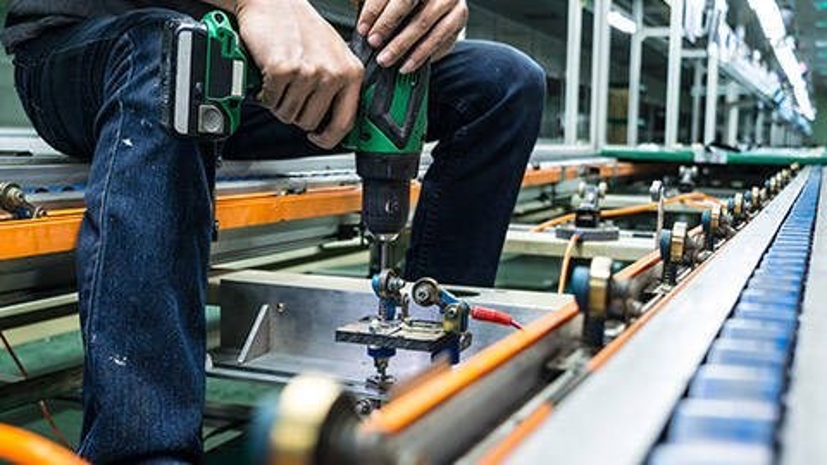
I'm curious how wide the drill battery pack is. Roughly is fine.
~8 centimeters
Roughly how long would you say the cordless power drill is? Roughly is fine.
~24 centimeters
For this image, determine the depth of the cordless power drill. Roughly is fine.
~106 centimeters
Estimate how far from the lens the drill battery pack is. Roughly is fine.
~103 centimeters
